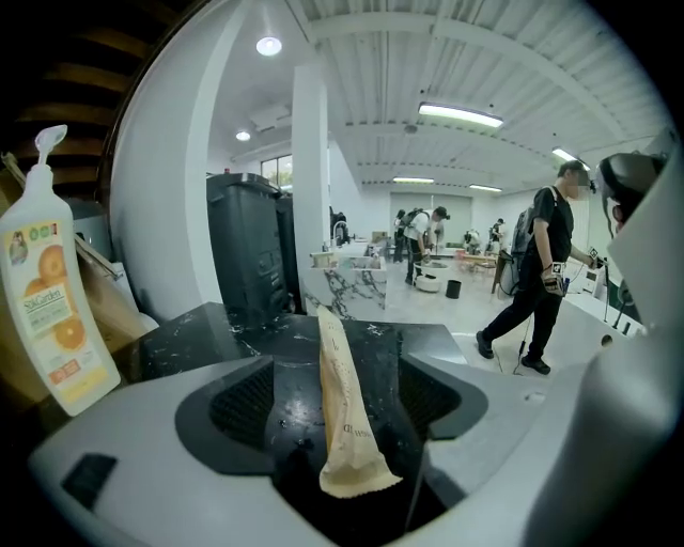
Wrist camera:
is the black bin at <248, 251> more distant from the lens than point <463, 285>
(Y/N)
N.
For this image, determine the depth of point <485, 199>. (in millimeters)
The depth is 4092 mm.
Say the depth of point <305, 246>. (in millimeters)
It's 1275 mm away.
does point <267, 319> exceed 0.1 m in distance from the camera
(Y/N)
Y.
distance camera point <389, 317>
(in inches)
Close to 79.8 in.
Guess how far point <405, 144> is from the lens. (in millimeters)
About 2776 mm.
